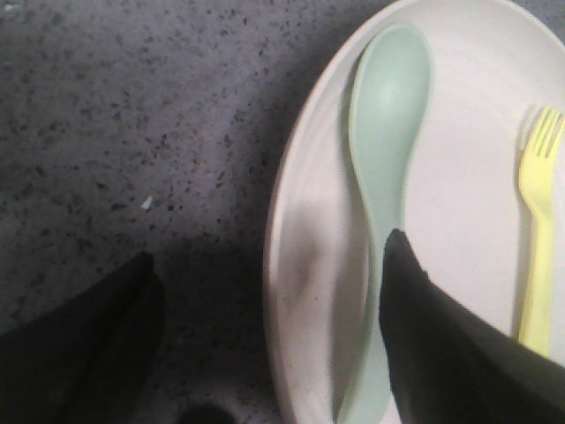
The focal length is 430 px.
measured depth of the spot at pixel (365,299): 167 millimeters.
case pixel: Not in view.
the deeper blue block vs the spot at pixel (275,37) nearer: Not in view.
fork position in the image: (538,239)
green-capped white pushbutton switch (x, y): No green-capped white pushbutton switch in this image.
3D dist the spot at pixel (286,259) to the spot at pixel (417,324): 63 millimeters.
